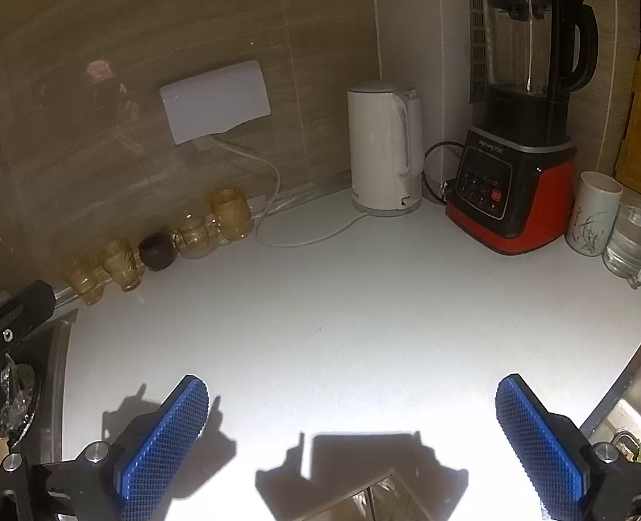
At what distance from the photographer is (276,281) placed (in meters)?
0.573

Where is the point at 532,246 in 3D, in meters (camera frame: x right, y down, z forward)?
(0.361, -0.028, 0.520)

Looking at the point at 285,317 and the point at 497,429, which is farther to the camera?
the point at 285,317

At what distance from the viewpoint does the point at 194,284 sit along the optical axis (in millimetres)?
602

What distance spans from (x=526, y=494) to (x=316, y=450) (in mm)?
231

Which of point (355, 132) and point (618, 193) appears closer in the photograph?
point (618, 193)

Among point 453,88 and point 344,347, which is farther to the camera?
point 453,88

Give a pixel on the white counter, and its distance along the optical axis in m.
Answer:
(352, 315), 0.488 m

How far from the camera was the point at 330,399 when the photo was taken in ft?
1.265

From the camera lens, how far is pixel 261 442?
1.154 ft

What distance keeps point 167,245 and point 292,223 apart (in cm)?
26.0

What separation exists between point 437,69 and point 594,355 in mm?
544

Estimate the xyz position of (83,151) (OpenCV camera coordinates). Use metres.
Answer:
(-0.446, -0.207, 0.520)

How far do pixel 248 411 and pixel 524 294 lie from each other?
0.423 m

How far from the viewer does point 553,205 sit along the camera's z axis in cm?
49.0

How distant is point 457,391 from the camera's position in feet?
1.194

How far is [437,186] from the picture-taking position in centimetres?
68.6

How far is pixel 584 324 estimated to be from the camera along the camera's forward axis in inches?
15.45
